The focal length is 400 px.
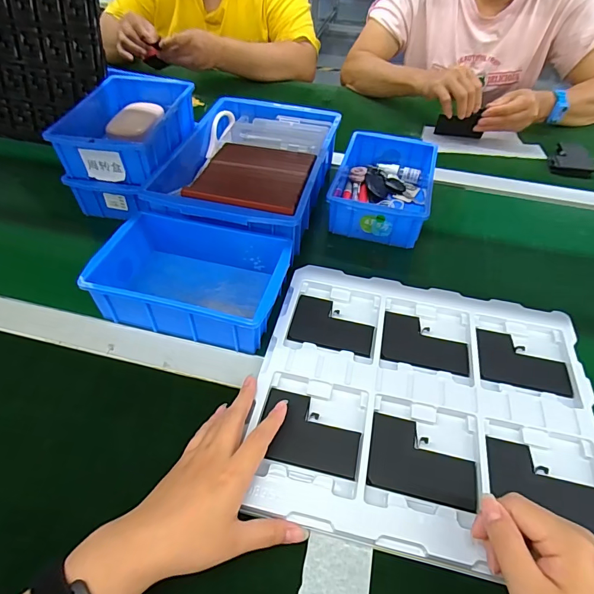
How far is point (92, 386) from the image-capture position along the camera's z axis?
0.414 metres

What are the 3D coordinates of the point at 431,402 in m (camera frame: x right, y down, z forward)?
(0.129, 0.102, 0.387)

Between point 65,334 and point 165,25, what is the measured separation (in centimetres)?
98.3

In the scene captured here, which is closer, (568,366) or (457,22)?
(568,366)

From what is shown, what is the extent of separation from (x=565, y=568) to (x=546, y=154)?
2.444ft

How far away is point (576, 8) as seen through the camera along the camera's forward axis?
851 millimetres

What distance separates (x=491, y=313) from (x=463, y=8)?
81.3 centimetres

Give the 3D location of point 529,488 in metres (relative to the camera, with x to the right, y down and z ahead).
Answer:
(0.196, 0.161, 0.340)

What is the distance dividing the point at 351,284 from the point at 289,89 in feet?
2.063

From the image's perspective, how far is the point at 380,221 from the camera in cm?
54.3

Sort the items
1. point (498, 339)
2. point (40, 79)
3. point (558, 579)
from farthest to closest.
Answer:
point (40, 79), point (498, 339), point (558, 579)

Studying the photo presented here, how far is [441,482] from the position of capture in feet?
1.123

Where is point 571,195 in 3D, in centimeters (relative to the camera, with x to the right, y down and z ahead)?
(45.7, -17.0, 67.2)

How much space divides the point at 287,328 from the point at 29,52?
2.230 ft

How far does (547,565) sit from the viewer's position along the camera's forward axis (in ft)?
0.814

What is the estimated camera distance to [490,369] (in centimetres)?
42.0

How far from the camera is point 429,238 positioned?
583 millimetres

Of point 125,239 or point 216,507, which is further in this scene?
point 125,239

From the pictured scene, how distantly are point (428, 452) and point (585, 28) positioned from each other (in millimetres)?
992

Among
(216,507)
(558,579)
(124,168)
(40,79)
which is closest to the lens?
(558,579)

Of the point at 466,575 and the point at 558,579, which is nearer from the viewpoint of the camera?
the point at 558,579

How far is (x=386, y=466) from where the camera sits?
1.144 feet

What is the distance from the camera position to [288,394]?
39.5 centimetres
